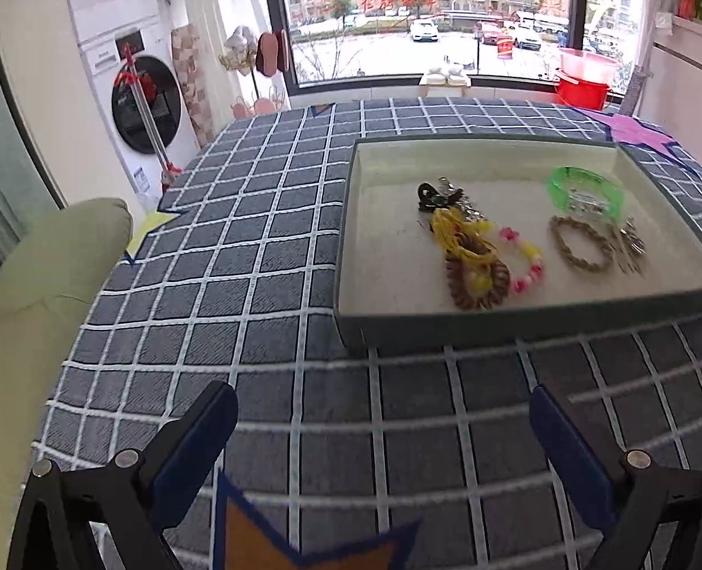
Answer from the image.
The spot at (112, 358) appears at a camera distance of 8.3 inches.
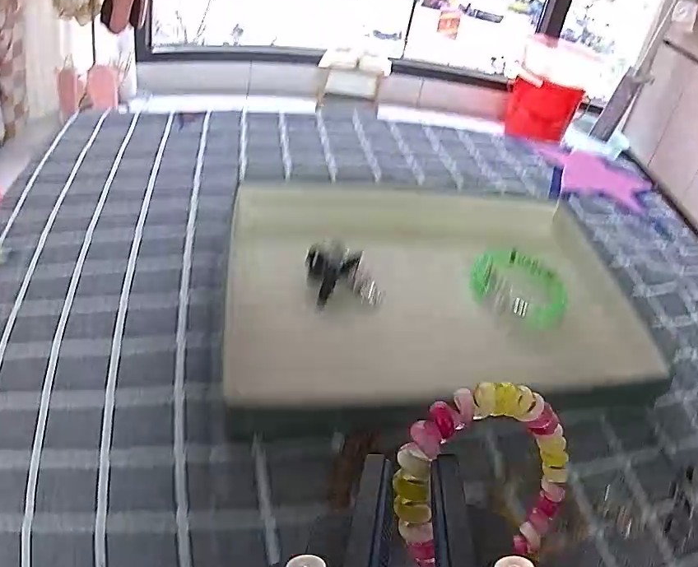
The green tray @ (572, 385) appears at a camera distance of 10.5 inches.
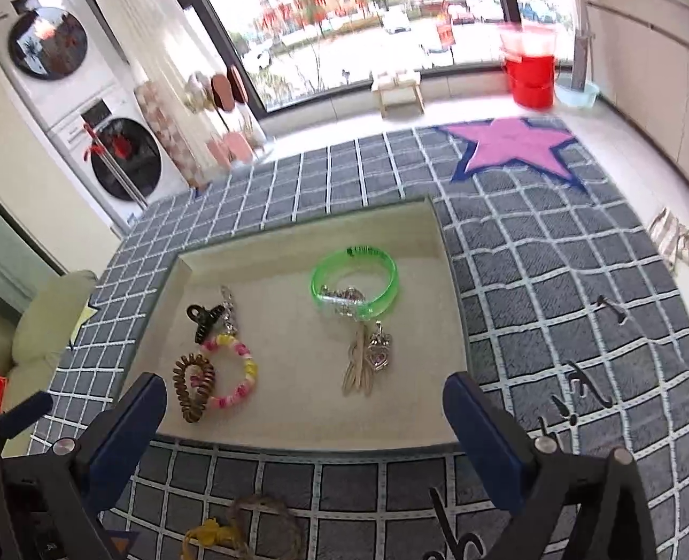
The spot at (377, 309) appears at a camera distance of 9.9 inches.
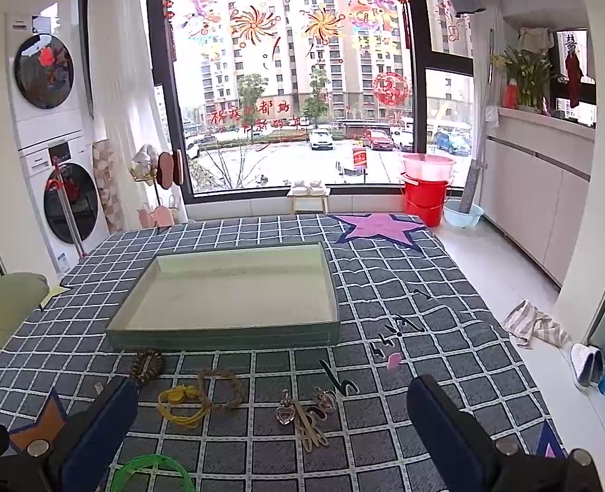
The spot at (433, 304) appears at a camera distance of 16.0 inches.
